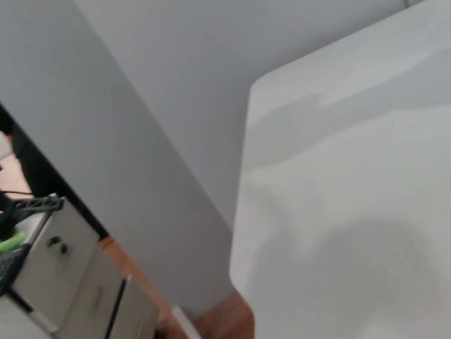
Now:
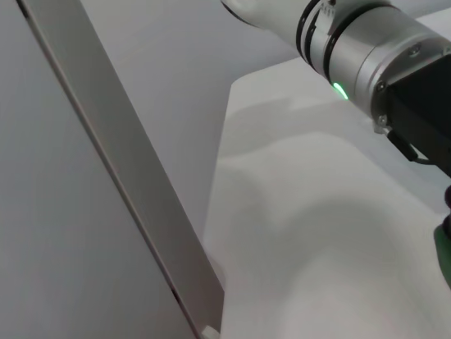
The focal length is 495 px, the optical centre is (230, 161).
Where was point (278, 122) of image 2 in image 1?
[302, 128]
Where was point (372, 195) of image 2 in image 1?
[406, 212]
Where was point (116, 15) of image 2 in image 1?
[128, 30]
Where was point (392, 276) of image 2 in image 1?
[433, 313]
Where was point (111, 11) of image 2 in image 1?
[122, 28]
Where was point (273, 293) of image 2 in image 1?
[305, 336]
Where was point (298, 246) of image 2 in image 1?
[330, 277]
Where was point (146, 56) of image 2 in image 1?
[163, 67]
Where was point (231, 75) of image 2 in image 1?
[252, 75]
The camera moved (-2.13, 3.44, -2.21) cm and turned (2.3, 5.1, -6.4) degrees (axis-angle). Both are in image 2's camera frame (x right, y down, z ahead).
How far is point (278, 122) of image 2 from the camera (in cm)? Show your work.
Same point in image 1: (302, 128)
Lens distortion: small
Corrected for the turn = (302, 128) rotated by (-2.3, -5.1, 6.4) degrees = (260, 154)
Parallax in y = 154 - 122 = 32 px
Pixels from centre = 154 - 161 = -7 px
Depth = (focal length × move down - pixels from centre × move ahead) / parallax = (495 × 3.44 - (-7) × (-2.21)) / 32 = (1702.8 - 15.47) / 32 = 1687.33 / 32 = 52.7 cm
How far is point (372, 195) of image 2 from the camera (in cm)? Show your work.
Same point in image 1: (406, 212)
Lens distortion: small
Corrected for the turn = (406, 212) rotated by (-2.3, -5.1, 6.4) degrees = (351, 247)
Parallax in y = 247 - 195 = 52 px
Pixels from centre = 247 - 161 = 86 px
Depth = (focal length × move down - pixels from centre × move ahead) / parallax = (495 × 3.44 - 86 × (-2.21)) / 52 = (1702.8 - (-190.06)) / 52 = 1892.86 / 52 = 36.4 cm
